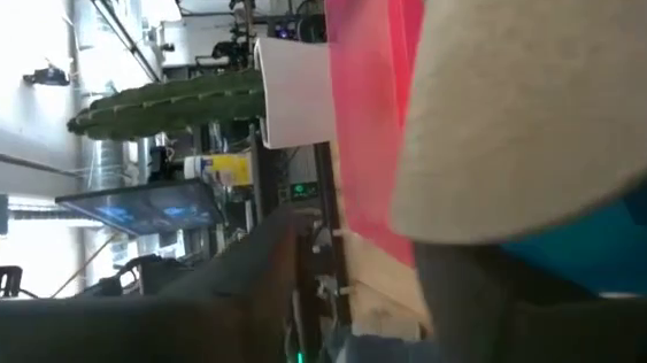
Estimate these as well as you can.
- fingertip-to-tan hat lateral offset: Right: 34 millimeters.
- fingers-to-tan hat vertical offset, tool frame: Up: 38 millimeters.
